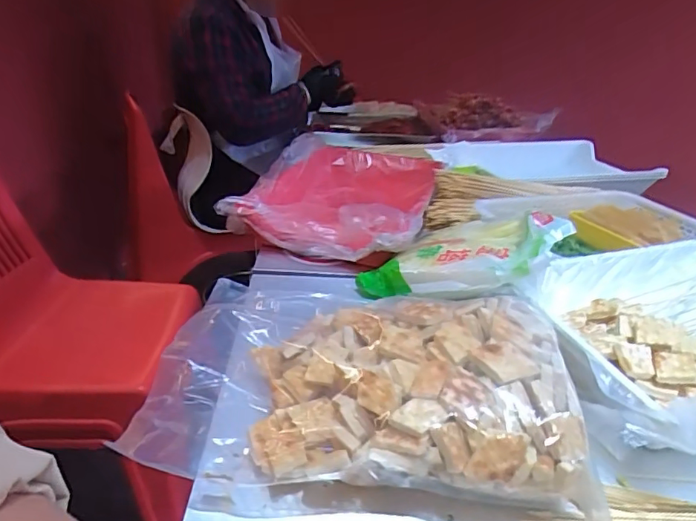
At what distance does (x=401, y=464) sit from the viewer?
0.367 m

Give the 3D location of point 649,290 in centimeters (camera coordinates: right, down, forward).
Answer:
(35.9, 3.6, 62.7)

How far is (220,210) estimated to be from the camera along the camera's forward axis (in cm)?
72.0

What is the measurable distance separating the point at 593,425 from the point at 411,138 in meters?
0.942

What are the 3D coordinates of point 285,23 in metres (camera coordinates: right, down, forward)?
(-0.146, -0.553, 1.206)

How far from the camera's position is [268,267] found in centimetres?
72.6

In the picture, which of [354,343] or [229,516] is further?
[354,343]

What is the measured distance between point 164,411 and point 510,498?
11.26 inches

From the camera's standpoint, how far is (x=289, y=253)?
29.37 inches

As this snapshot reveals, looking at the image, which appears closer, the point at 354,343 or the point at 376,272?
the point at 354,343

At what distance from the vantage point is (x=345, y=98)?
4.595 feet

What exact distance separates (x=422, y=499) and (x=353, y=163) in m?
0.727

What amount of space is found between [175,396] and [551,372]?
313 millimetres

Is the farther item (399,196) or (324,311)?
(399,196)

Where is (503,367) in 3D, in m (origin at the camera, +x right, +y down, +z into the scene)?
(0.121, 0.083, 0.403)

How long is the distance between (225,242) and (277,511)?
106.6cm

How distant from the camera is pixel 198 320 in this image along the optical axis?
51.7cm

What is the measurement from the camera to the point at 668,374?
18.48 inches

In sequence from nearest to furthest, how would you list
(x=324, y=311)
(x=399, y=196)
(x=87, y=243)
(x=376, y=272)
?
(x=324, y=311)
(x=376, y=272)
(x=399, y=196)
(x=87, y=243)

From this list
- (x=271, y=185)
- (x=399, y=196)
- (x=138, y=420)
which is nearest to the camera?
(x=138, y=420)

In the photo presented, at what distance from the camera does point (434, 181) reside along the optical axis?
2.883ft

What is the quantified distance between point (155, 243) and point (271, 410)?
124.4 centimetres

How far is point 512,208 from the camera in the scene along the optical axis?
81.6 cm
